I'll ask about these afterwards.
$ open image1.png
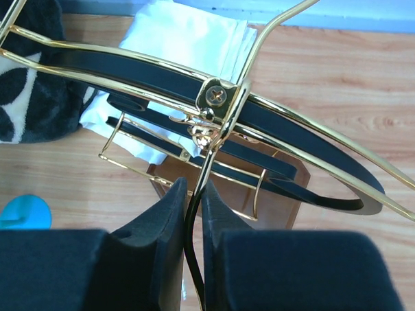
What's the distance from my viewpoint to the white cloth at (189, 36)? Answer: Around 15.8 inches
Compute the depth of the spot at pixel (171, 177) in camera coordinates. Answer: Around 14.7 inches
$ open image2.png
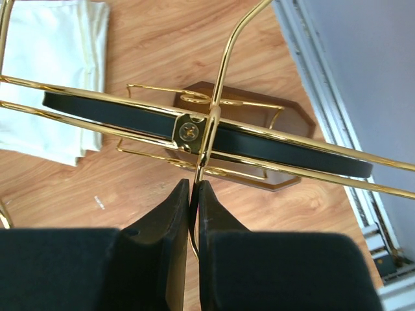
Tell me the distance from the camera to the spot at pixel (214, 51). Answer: Around 15.7 inches
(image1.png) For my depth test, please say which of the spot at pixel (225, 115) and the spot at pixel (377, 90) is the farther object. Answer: The spot at pixel (377, 90)
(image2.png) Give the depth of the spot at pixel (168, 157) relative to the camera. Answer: Around 15.6 inches
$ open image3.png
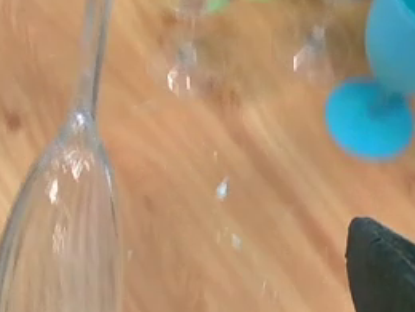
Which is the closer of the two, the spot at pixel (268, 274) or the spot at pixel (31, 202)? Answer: The spot at pixel (31, 202)
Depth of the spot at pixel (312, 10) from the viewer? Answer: Around 22.1 inches
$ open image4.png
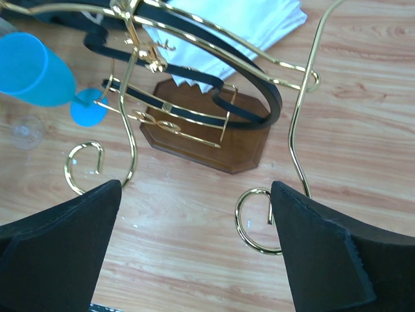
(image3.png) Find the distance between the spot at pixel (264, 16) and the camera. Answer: Around 21.7 inches
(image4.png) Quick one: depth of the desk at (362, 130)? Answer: Around 16.4 inches
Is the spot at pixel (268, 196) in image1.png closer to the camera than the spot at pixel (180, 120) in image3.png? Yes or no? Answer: Yes
